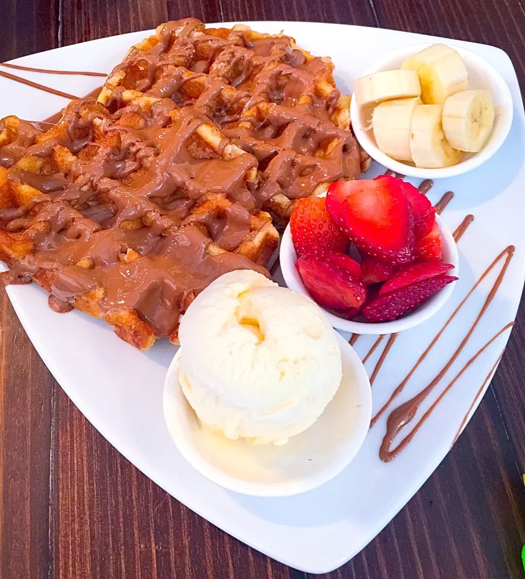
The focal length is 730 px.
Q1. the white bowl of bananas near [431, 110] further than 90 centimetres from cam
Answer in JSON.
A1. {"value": false}

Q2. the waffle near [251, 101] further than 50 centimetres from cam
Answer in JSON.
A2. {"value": false}

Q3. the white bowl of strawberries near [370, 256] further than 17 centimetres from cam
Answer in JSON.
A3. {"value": true}

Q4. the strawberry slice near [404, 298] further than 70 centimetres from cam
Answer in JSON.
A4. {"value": false}

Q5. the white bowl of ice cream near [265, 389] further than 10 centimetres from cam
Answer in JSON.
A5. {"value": true}

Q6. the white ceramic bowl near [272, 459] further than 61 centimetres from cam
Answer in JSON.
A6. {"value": false}

